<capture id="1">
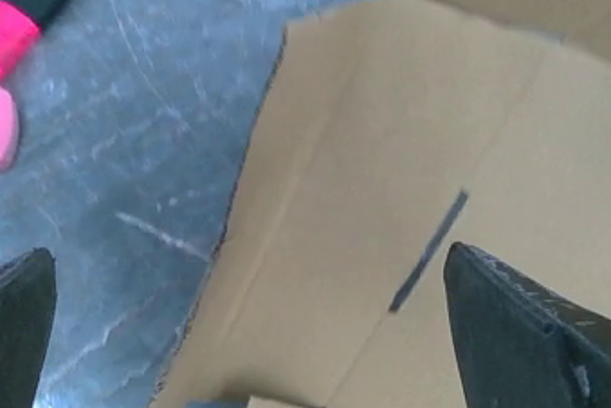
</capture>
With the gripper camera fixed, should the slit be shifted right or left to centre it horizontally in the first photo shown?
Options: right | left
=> left
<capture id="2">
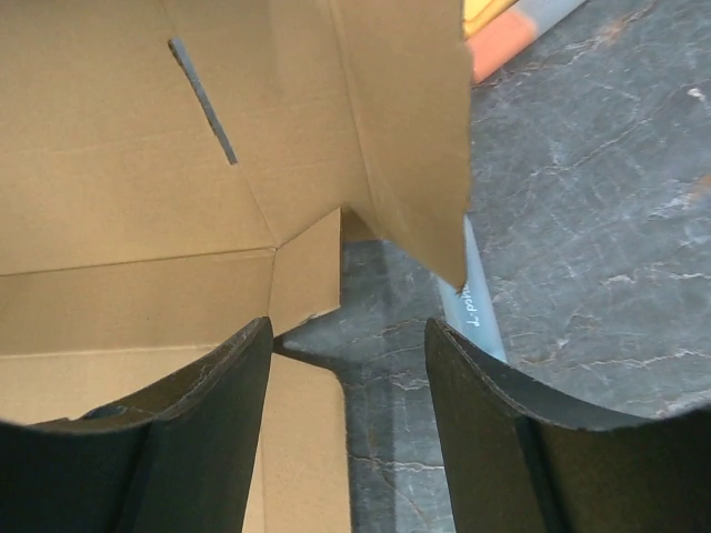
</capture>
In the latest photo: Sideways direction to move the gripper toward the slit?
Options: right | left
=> left
